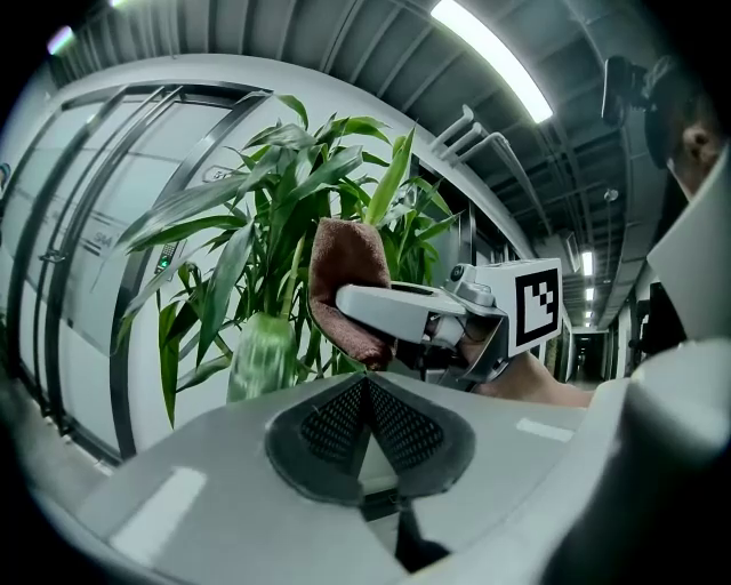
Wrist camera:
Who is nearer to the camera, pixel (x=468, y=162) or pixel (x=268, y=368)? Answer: Pixel (x=268, y=368)
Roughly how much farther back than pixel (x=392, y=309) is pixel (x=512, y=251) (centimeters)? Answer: About 157.6 cm
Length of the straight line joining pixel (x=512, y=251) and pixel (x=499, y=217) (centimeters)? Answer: About 44.9 cm
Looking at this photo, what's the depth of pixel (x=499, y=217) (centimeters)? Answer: About 170.8 cm
